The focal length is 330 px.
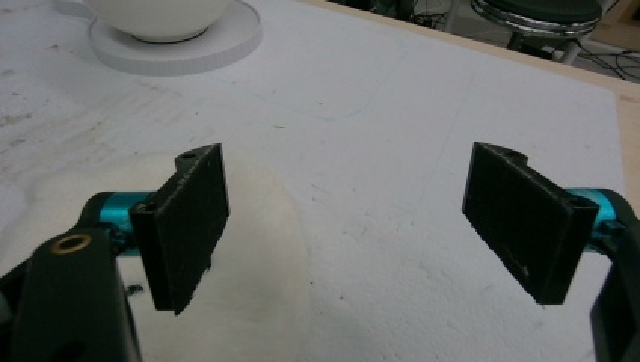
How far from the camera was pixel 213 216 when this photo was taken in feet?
0.324

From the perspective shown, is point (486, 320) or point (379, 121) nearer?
point (486, 320)

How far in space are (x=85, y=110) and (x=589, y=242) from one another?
308mm

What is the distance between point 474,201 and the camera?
0.102m

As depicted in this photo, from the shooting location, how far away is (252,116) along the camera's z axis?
25.6cm

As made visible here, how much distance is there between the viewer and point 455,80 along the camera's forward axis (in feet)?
1.003

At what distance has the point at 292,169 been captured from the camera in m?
0.219

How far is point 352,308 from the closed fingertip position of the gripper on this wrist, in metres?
0.073

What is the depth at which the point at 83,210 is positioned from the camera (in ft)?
0.269

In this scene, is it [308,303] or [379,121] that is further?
[379,121]

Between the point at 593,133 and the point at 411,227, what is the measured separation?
19.1 centimetres

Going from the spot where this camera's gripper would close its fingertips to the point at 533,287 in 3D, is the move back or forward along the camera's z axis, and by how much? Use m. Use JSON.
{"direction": "back", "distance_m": 0.034}

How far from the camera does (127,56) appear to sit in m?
0.286

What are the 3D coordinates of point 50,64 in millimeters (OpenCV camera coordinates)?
(-243, -106, 295)

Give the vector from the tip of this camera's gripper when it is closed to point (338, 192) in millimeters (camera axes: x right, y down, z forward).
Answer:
(3, 1, 95)

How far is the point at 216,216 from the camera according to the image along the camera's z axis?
101 mm

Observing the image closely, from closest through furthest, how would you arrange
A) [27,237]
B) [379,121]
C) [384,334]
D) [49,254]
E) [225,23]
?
[49,254], [384,334], [27,237], [379,121], [225,23]

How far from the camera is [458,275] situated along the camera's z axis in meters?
0.173

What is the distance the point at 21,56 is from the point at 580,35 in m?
1.080

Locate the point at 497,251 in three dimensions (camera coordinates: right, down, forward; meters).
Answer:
(0.050, 0.020, 0.092)

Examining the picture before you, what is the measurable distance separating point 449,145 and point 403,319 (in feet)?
0.454

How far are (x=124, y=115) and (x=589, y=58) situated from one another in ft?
7.543

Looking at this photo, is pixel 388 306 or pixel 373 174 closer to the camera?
pixel 388 306

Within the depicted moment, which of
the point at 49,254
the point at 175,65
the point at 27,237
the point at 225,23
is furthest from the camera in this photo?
the point at 225,23

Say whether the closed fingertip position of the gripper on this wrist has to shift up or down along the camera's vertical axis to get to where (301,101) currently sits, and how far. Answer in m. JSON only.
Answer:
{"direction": "up", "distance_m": 0.072}

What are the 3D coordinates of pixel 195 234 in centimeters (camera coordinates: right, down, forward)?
(-3.3, 1.4, 8.7)
